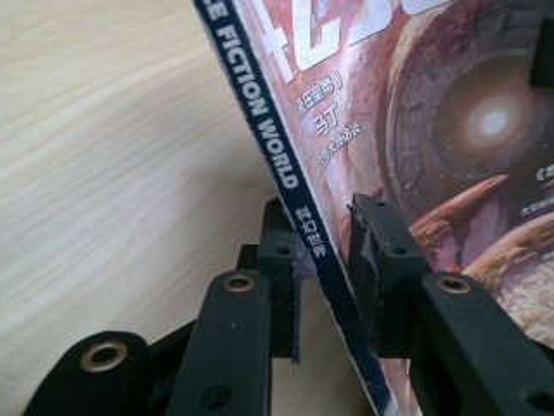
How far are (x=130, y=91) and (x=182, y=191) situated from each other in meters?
0.093

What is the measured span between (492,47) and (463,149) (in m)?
0.038

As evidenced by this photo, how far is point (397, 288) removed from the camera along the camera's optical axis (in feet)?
0.246

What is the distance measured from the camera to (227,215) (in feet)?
0.794

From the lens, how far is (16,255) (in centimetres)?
19.6

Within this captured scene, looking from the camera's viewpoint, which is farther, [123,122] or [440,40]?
[123,122]

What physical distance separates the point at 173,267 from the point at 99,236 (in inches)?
1.74

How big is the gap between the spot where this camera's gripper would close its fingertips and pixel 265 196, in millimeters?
148

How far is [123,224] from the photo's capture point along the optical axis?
0.722 feet

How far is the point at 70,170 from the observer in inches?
9.01

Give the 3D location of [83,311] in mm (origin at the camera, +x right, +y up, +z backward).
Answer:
(-96, -51, -191)

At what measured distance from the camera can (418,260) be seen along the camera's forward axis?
74 mm

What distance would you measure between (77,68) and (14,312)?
0.174 metres

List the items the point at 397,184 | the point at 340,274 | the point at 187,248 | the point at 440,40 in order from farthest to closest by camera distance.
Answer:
the point at 187,248 > the point at 397,184 > the point at 440,40 > the point at 340,274

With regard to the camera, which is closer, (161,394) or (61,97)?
(161,394)

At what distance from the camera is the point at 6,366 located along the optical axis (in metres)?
0.171

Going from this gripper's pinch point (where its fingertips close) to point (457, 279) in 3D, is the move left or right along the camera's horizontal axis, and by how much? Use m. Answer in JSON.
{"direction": "right", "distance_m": 0.020}

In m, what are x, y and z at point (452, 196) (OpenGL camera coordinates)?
(0.074, 0.005, -0.154)

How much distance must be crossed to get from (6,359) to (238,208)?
5.46 inches

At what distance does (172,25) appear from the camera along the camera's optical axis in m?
0.326

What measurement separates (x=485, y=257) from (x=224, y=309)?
148 millimetres

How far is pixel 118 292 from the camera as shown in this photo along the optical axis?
0.200m

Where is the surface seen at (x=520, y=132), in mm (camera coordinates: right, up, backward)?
(95, 29, -141)

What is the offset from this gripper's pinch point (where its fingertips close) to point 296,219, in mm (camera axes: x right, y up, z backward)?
(-10, 5, 30)

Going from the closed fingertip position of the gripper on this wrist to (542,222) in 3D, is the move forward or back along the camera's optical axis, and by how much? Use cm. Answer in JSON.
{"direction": "forward", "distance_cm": 4.9}

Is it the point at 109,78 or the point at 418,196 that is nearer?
the point at 418,196

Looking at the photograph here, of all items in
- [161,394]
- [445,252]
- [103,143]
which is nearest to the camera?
[161,394]
